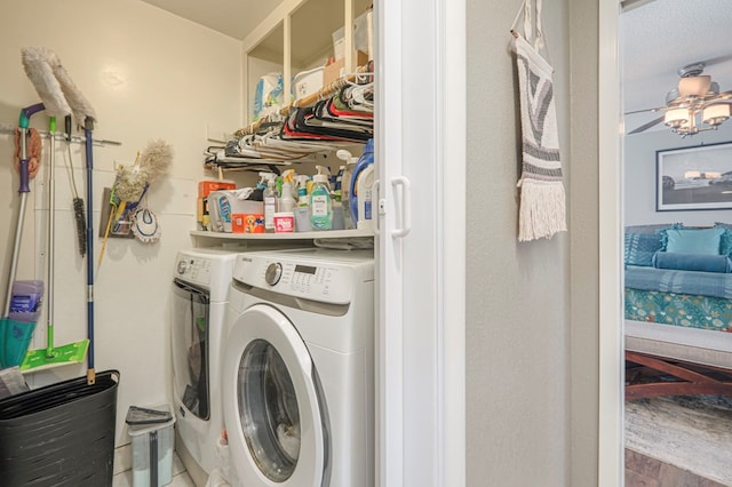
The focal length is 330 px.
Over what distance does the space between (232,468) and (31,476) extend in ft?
2.37

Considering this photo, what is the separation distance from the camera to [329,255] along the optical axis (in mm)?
1163

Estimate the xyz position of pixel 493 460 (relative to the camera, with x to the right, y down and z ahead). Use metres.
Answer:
(0.32, 0.54, 0.84)

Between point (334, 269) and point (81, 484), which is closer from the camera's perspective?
point (334, 269)

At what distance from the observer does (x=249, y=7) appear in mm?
1905

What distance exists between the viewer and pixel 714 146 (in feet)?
3.33

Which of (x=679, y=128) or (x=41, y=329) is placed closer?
(x=679, y=128)

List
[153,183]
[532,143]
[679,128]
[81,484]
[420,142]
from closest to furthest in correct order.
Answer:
[420,142] < [532,143] < [679,128] < [81,484] < [153,183]

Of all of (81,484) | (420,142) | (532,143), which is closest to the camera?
(420,142)

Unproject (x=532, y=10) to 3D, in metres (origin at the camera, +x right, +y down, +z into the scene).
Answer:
(0.48, -0.67, 0.97)

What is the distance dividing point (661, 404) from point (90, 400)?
2101 millimetres

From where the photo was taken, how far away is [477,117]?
77 cm

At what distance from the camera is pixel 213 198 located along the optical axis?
1852mm

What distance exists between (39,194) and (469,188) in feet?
6.54

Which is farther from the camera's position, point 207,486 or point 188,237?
point 188,237

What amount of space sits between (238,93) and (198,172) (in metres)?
0.61

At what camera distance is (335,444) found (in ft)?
2.65

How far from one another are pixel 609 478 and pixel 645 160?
108cm

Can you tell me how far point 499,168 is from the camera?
840 millimetres

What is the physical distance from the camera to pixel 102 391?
4.58 feet

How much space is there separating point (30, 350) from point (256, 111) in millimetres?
1664

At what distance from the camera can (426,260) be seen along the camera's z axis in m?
0.70

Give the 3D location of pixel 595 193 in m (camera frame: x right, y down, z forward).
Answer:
(0.80, -0.17, 1.17)
